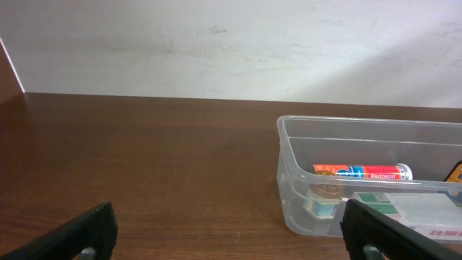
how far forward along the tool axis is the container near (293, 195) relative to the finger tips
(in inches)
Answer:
Roughly 4.9 inches ahead of the tips.
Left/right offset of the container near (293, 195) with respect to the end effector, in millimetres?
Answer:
Close to 67 millimetres right.
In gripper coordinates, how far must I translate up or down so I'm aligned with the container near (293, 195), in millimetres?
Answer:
It's 100 millimetres down.
